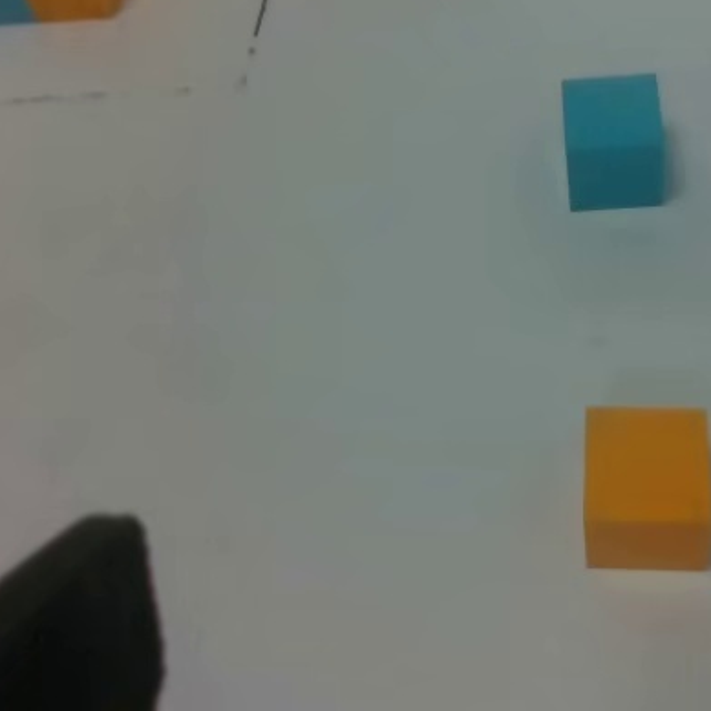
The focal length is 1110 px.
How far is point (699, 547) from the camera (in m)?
0.35
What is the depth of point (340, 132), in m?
0.51
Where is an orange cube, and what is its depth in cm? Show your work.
Pixel: (647, 487)
Opposite edges: (649, 408), (649, 569)
Size in the image = 569 − 408 = 161 px
True size ≈ 5.2 cm
Distance from the camera = focal length × true size / size in the image = 1110 × 5.2 / 161 = 35.9 cm
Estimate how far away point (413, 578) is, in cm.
36.8
